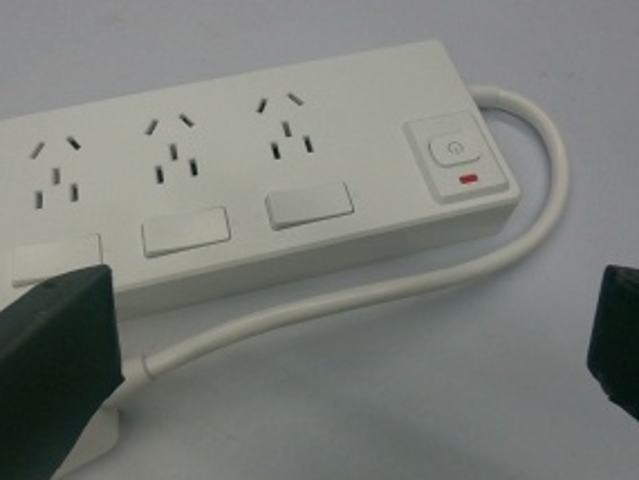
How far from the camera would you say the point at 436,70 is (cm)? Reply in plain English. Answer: The z-distance from the camera to the point at 436,70 is 20.5 centimeters.
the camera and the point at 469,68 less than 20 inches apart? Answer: yes
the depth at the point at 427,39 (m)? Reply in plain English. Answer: The point at 427,39 appears at a camera distance of 0.248 meters.
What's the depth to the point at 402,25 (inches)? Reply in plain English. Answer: The range from the camera to the point at 402,25 is 10.0 inches.
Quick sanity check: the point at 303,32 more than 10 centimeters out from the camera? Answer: yes
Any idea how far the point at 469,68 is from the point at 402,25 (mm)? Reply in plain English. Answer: In the real scene, the point at 469,68 and the point at 402,25 are separated by 43 millimeters, point to point.
